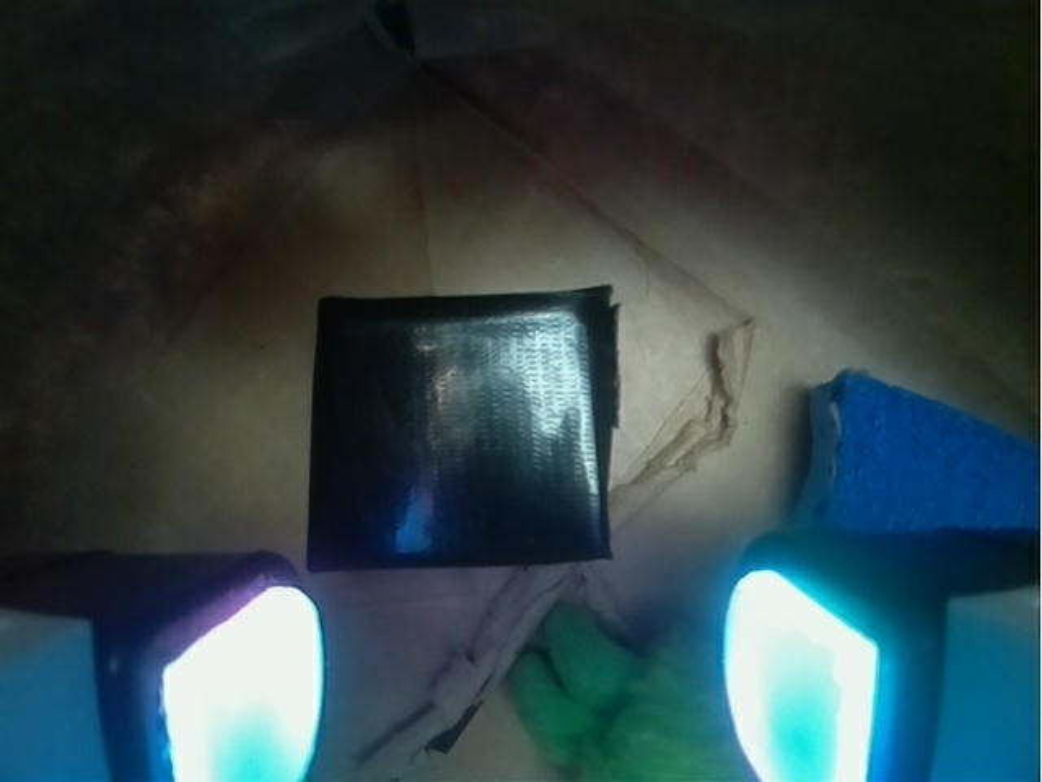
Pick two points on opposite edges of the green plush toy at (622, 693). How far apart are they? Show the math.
Actual span ≈ 3.5 cm
Endpoints: (515, 693), (722, 693)
Span in pixels = 722 - 515 = 207 px
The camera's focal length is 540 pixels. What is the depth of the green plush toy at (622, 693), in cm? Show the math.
Depth = focal length × actual span / span in pixels = 540 × 3.5 / 207 = 9.1 cm
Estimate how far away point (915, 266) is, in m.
0.090
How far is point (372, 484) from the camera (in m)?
0.081
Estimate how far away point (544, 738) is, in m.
0.088
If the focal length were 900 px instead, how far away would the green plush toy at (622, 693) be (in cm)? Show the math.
Depth = focal length × actual span / span in pixels = 900 × 3.5 / 207 = 15.2 cm
